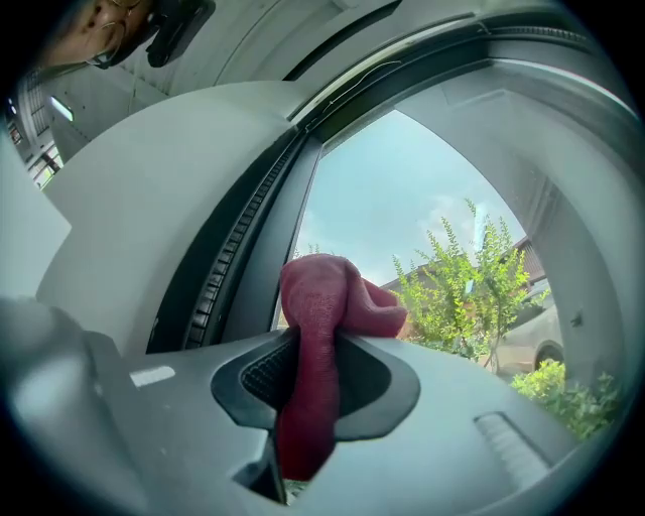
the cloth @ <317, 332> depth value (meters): 0.093
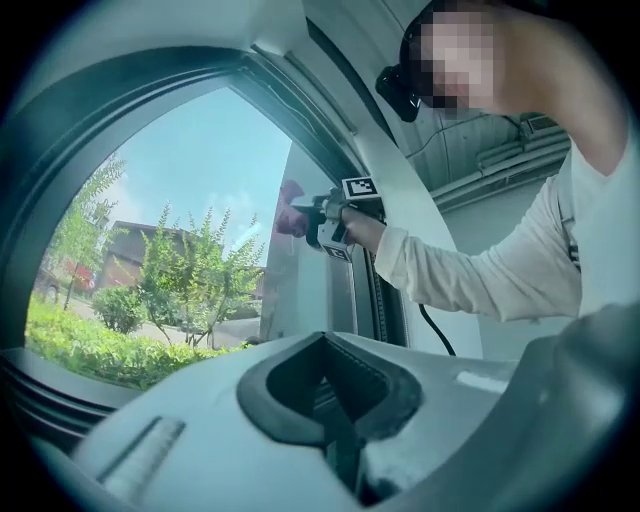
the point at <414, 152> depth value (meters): 1.335
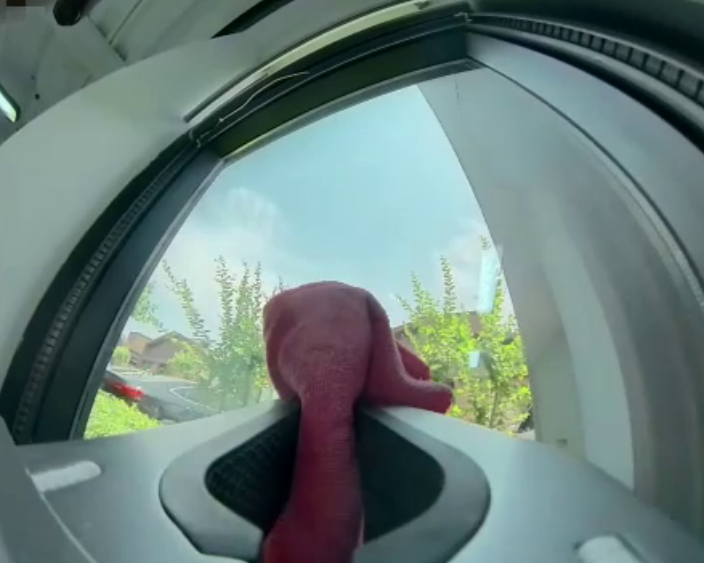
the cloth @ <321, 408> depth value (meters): 0.090
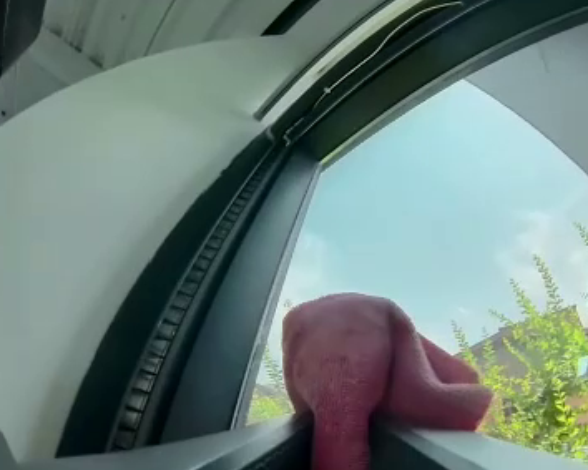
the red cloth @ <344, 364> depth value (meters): 0.089
